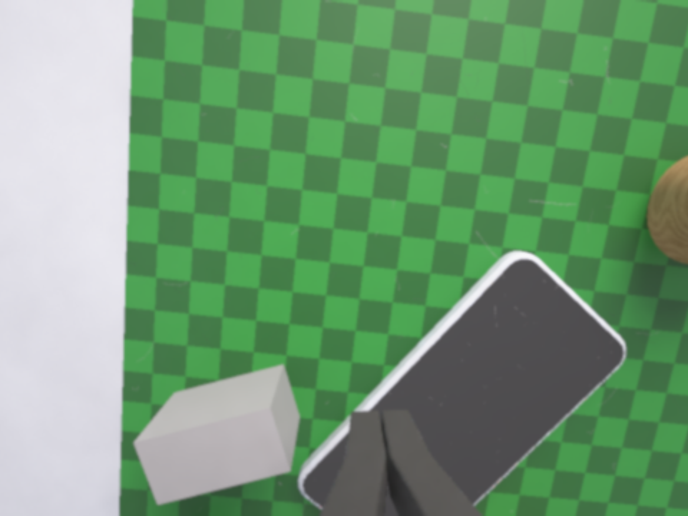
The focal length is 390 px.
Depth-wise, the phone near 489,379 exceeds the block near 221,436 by 1.2 in.
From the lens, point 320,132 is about 6.4 in away.
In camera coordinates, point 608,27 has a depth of 6.3 in.
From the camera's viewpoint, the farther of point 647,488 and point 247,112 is point 647,488.
